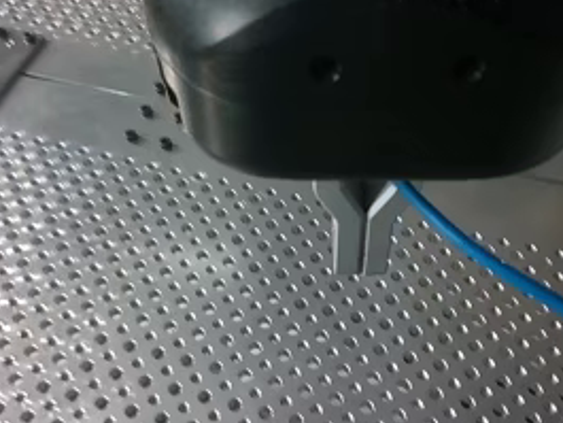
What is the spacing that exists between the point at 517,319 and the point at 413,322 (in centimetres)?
7.1

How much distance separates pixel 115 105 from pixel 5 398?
0.262 meters

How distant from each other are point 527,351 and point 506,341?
0.048 ft

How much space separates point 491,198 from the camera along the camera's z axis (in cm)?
49.4

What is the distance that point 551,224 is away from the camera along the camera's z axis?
47.8 cm

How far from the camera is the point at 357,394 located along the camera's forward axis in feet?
1.324

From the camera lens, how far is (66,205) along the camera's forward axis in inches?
19.80

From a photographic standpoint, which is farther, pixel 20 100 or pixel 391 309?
pixel 20 100

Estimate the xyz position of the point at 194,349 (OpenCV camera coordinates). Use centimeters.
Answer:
(-5.7, 9.1, 42.7)

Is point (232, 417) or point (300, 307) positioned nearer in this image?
point (232, 417)

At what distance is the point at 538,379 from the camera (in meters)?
0.405

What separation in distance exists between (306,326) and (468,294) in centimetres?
11.6

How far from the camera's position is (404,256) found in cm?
46.9

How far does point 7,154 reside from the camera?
0.538 m

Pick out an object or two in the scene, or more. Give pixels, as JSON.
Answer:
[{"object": "cable", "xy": [536, 292]}]

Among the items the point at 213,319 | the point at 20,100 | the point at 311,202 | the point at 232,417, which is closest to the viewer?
the point at 232,417

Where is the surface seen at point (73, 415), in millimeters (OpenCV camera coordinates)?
(-128, 126, 403)

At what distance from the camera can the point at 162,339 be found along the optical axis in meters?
0.432
